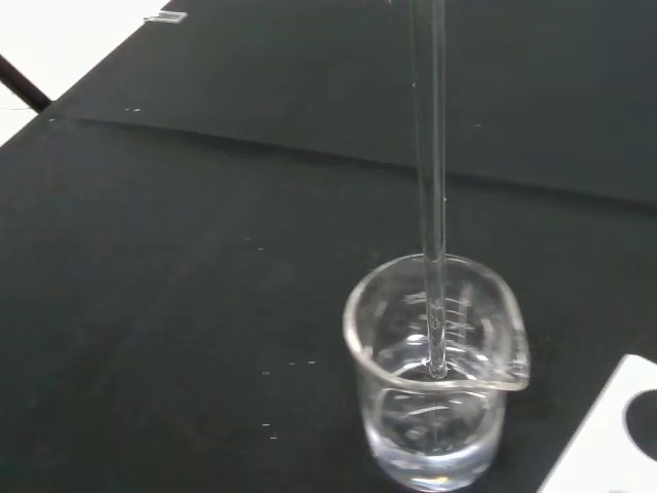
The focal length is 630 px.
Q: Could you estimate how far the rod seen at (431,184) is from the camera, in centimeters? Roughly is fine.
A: Approximately 44 cm
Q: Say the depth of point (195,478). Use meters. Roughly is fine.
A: Approximately 0.32 m
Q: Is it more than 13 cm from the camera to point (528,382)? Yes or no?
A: Yes
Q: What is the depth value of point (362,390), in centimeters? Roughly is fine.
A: Approximately 27 cm
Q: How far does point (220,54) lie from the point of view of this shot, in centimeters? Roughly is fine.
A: Approximately 61 cm
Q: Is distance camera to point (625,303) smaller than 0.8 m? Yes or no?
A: Yes
